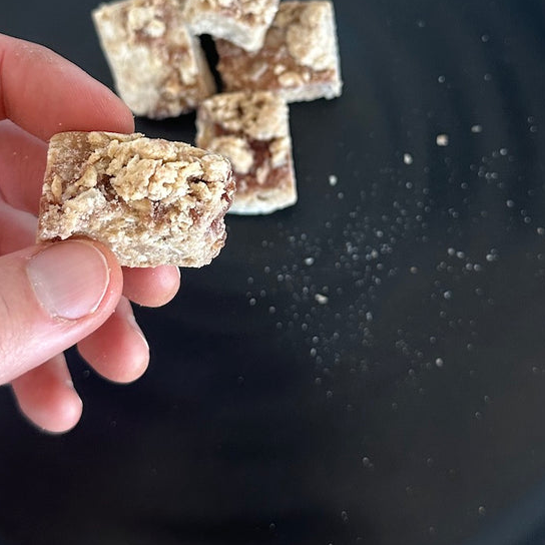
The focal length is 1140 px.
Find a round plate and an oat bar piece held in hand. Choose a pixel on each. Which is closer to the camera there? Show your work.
Round plate: at (397, 238), depth ≈ 32.6 cm
Oat bar piece held in hand: at (135, 196), depth ≈ 24.0 cm
Compare the depths: 24.0 < 32.6
Answer: oat bar piece held in hand
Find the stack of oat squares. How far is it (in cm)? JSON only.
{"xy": [243, 48], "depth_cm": 33.0}
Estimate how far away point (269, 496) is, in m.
0.313
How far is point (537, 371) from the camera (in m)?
0.320
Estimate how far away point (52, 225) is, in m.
0.240
